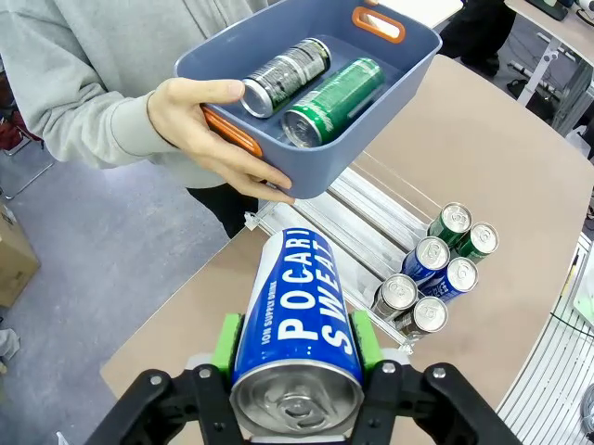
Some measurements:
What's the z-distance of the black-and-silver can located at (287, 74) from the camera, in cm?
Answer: Around 34.4 centimeters
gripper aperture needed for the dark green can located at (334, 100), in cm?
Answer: Around 4.8 centimeters
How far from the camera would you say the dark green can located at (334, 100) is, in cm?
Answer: Around 32.0 centimeters
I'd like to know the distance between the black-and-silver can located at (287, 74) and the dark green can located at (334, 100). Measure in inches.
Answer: Around 2.7 inches
